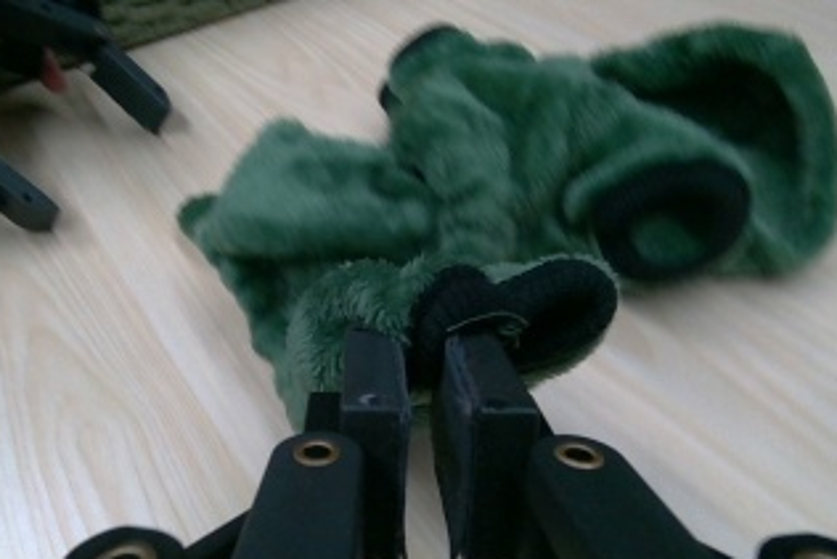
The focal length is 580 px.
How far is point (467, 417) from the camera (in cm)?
7.3
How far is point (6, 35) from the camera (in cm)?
26.5
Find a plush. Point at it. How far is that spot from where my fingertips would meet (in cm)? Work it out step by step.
Where the fingertips would meet: at (402, 351), depth ≈ 11.2 cm
Plush: at (570, 178), depth ≈ 19.4 cm
Forward = object depth − fingertip depth = 19.4 − 11.2 = 8.2 cm
Right of the fingertips ≈ 6.4 cm
Down from the fingertips ≈ -5.4 cm
Straight-line distance = √(forward² + right² + down²) = √(8.2² + 6.4² + (-5.4)²) = 11.7 cm
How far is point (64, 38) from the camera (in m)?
0.263
